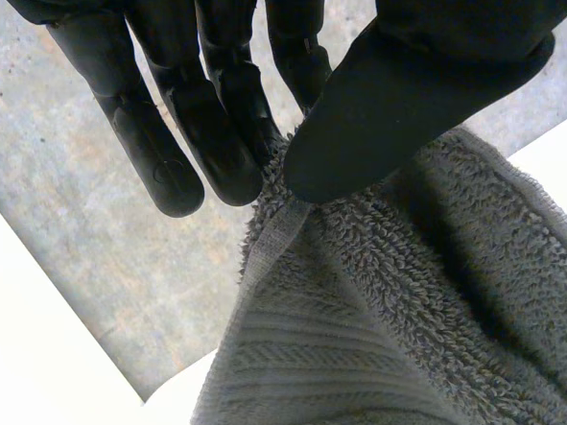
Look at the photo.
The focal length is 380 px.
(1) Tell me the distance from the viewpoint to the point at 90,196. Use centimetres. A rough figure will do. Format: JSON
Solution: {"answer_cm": 63}
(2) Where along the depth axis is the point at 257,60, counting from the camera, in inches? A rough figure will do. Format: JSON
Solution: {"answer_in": 25}
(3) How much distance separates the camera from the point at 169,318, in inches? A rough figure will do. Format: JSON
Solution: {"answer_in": 27}
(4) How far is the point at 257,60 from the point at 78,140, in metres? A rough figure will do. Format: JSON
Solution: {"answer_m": 0.33}
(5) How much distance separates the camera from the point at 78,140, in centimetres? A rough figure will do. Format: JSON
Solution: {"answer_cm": 62}
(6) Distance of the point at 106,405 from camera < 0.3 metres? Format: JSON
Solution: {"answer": false}
